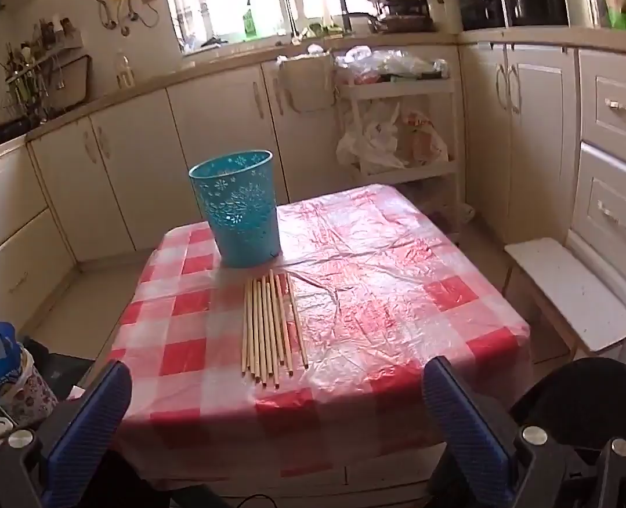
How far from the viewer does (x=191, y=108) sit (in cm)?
118.8

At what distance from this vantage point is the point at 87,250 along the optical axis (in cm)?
142.4

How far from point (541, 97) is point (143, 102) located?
1329 mm

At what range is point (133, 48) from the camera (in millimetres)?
1485

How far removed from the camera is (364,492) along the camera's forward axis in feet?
1.936

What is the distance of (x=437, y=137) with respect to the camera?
1.196 m

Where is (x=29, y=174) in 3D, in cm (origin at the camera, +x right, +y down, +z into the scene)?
(-128.5, -38.1, 123.1)

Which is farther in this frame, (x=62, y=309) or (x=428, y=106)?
(x=62, y=309)

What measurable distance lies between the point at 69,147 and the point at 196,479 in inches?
57.60

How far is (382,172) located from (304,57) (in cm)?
47.0

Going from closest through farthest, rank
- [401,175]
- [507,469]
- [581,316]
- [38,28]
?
[507,469]
[581,316]
[401,175]
[38,28]

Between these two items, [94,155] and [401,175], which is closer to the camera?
[401,175]

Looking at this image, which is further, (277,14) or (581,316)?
(277,14)

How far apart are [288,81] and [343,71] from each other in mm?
182

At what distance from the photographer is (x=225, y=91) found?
117.1 cm

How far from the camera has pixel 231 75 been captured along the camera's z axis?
3.757 feet

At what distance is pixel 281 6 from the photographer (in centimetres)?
152.5

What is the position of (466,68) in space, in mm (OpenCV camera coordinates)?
(596, -698, 1136)

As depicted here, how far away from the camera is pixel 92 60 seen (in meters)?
1.468

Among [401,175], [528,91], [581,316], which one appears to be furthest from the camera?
[401,175]

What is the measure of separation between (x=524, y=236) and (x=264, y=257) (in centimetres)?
83.4

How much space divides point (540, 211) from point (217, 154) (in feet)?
3.648

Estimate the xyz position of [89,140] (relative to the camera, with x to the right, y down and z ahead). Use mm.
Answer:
(-902, -477, 1200)
